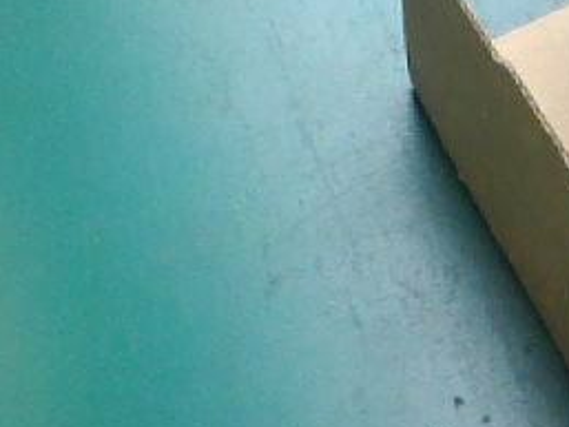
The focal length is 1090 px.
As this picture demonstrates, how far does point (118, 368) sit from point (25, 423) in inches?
1.56

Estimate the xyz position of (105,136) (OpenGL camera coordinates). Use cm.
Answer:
(-7.2, 3.1, -43.9)

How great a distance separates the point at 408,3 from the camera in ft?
1.257

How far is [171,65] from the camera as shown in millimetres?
448

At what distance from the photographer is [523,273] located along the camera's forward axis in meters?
0.380

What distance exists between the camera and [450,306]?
1.276 ft

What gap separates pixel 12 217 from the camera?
0.429m

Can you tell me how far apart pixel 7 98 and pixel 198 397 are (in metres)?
0.156

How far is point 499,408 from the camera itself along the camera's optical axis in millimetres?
372

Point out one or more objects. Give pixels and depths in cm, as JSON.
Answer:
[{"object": "splayed panel", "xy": [565, 268], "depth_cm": 33.4}]

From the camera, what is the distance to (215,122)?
17.09 inches

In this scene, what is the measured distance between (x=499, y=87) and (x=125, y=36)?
19.0cm

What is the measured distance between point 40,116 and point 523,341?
21.1cm

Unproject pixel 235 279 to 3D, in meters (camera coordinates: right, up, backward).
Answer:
(-0.018, -0.025, -0.405)

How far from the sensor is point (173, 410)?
38.7 centimetres
